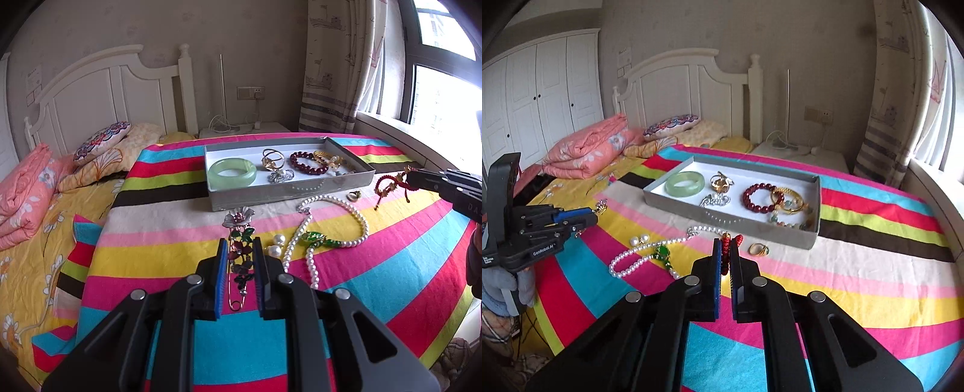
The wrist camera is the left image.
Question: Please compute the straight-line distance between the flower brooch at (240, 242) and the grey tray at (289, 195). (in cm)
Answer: Close to 15.0 cm.

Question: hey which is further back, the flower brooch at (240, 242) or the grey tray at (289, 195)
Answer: I think the grey tray.

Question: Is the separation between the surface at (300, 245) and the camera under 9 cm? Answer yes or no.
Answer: No

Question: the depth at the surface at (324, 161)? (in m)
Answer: 0.333 m from the camera.

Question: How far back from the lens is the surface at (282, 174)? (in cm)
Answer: It's about 29.4 cm away.

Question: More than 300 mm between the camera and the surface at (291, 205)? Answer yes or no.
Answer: No

